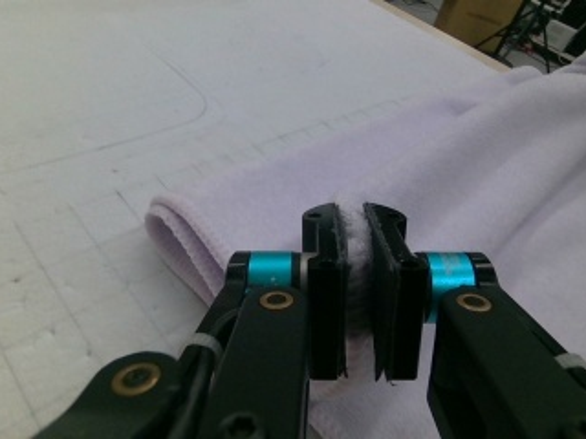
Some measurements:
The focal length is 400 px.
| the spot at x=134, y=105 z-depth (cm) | 23 |
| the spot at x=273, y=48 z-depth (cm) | 33 |
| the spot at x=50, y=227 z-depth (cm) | 16 |
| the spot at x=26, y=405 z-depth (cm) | 12 |
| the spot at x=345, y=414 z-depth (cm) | 11 |
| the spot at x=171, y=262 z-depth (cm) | 15 |
